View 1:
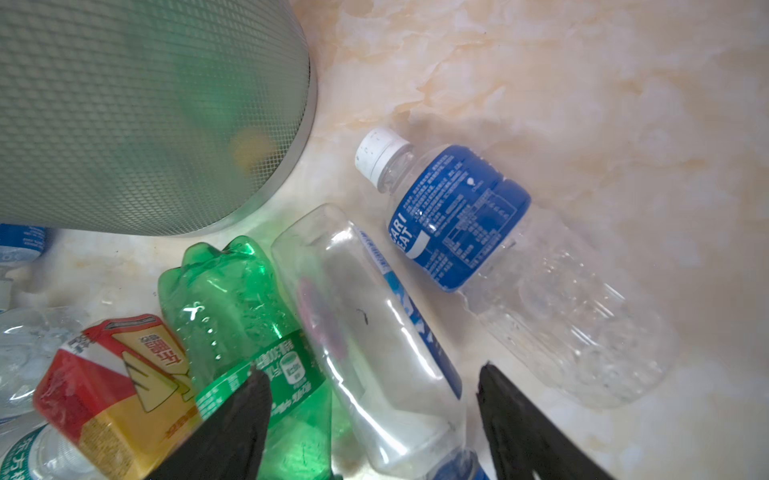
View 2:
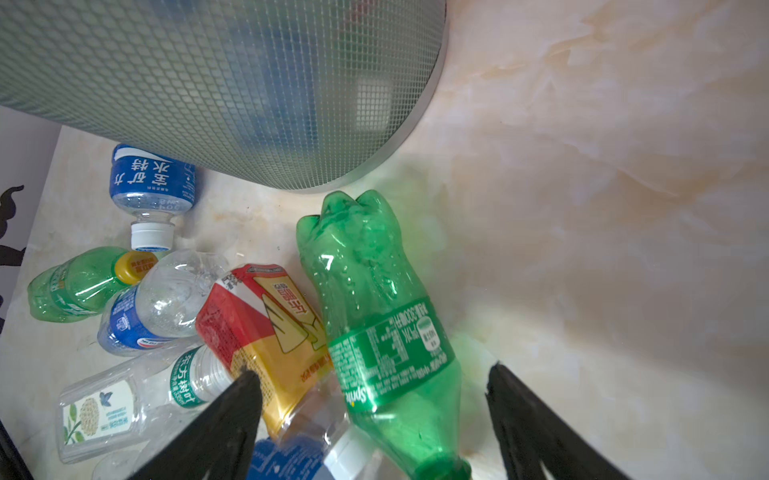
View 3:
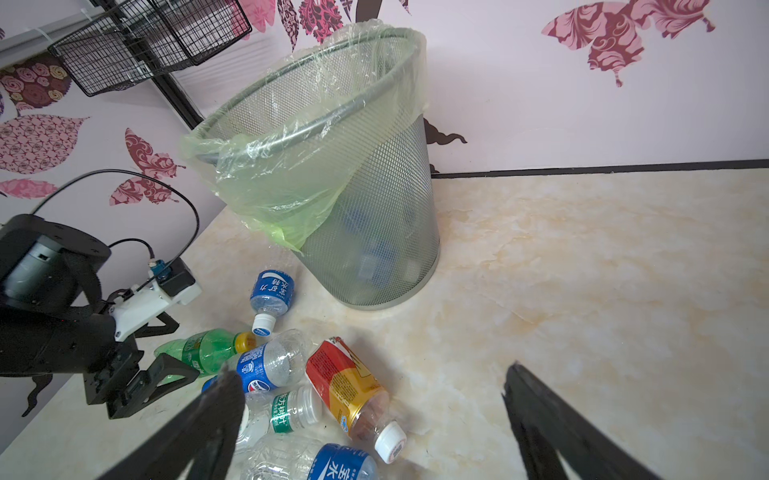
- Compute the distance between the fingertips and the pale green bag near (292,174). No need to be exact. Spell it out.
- One hundred sixty-one millimetres.
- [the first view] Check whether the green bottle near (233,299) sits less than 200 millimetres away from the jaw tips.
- Yes.
